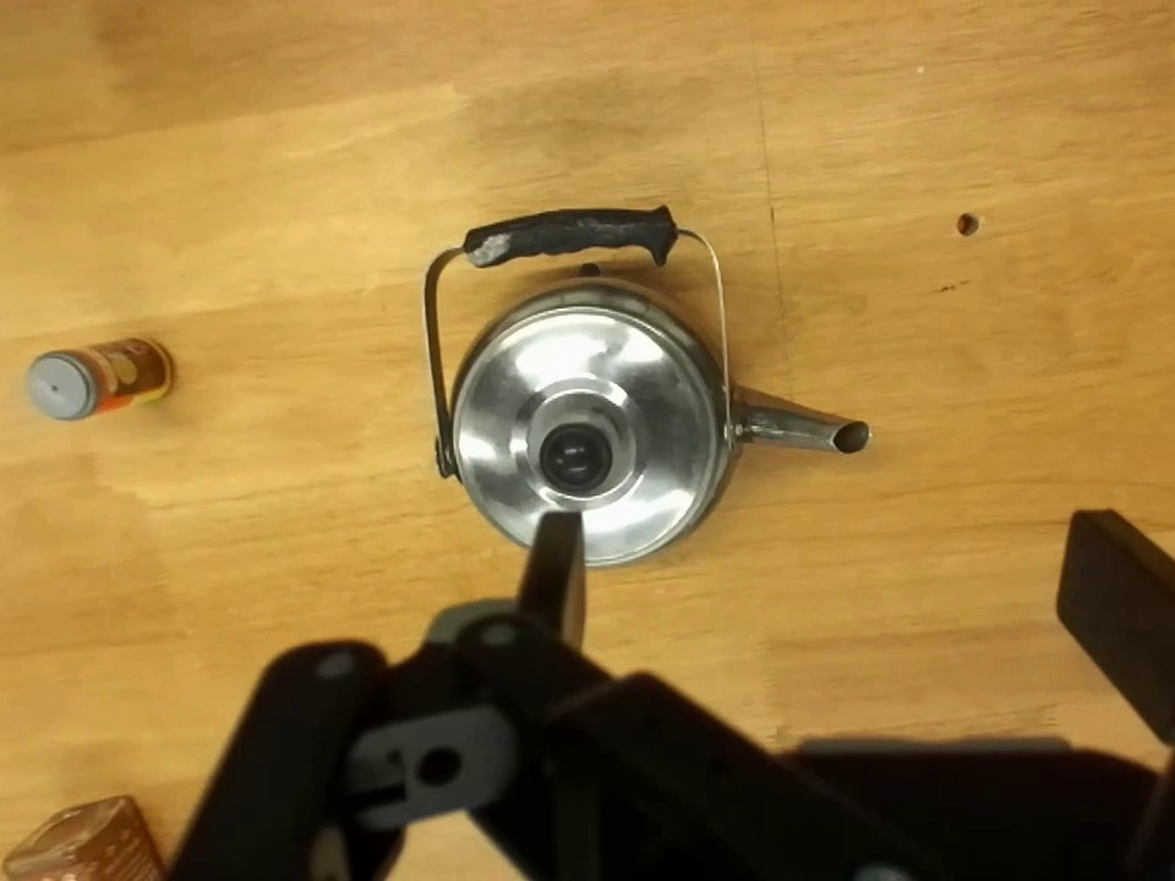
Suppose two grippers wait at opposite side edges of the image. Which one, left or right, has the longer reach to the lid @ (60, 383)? Right
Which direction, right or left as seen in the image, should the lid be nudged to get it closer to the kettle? Right
